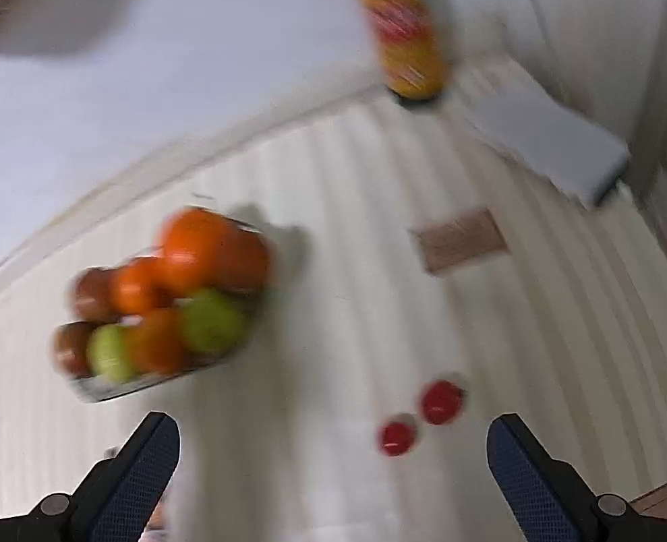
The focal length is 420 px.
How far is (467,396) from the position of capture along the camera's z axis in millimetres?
287

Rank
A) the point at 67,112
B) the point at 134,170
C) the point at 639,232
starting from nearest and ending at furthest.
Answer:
the point at 639,232, the point at 67,112, the point at 134,170

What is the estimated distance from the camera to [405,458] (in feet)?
0.920

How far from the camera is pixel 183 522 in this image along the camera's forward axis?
0.306 m

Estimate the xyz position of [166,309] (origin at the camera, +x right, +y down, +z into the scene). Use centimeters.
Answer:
(-14.8, 3.3, 34.9)

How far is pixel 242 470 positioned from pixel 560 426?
25.5 centimetres

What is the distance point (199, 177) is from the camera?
0.492m

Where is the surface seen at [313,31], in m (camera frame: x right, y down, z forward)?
(-0.020, -0.254, 0.388)

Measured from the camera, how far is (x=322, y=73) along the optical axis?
43.8 centimetres

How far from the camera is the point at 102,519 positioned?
2.44 inches

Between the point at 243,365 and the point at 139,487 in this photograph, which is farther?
the point at 243,365

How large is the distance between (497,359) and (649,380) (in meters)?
0.129

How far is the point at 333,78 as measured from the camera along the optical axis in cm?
43.7

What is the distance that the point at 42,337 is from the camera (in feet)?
1.562

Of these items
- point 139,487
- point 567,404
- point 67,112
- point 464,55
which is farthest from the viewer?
point 464,55

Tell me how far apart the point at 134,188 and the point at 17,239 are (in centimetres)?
23.5

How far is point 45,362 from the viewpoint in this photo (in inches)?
17.88

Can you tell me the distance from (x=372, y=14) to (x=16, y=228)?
1.830ft

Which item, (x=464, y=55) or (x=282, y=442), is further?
(x=464, y=55)

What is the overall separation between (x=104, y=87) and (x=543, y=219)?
45.9 cm

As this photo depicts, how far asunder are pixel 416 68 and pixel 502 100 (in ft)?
0.311

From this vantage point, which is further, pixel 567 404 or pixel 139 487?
pixel 567 404

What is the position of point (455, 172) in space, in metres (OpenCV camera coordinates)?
(0.115, -0.095, 0.378)
